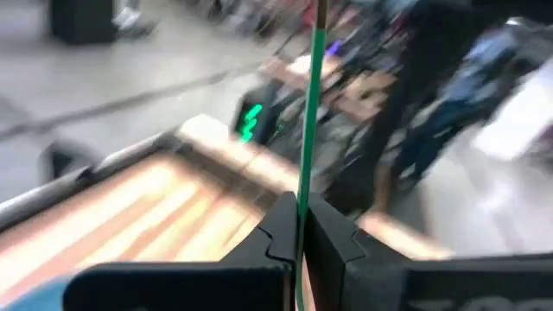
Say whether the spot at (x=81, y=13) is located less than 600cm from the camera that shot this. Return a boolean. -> True
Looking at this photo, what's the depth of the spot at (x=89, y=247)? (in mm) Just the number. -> 363
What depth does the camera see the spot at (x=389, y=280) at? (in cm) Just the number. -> 4.2
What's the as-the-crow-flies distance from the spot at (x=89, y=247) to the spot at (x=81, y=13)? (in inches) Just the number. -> 118.8
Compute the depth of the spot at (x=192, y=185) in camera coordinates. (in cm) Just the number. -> 51.8
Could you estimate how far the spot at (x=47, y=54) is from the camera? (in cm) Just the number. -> 236.5
